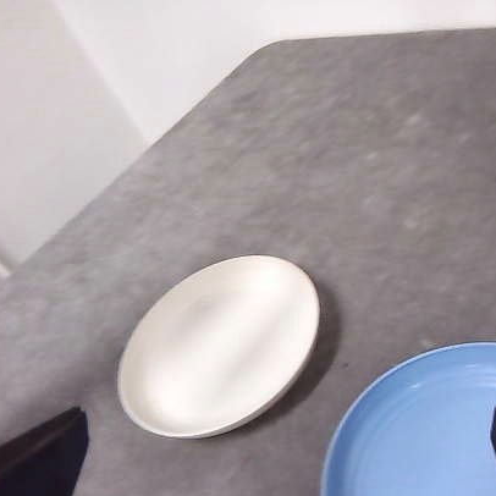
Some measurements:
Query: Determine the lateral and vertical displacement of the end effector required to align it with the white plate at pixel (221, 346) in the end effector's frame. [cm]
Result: 6 centimeters to the left, 16 centimeters down
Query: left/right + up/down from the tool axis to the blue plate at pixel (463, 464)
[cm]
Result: 11 centimeters to the right, 16 centimeters down
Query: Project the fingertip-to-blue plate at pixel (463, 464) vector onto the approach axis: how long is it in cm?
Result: 19 centimeters
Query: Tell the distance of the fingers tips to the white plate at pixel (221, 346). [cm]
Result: 40 centimeters
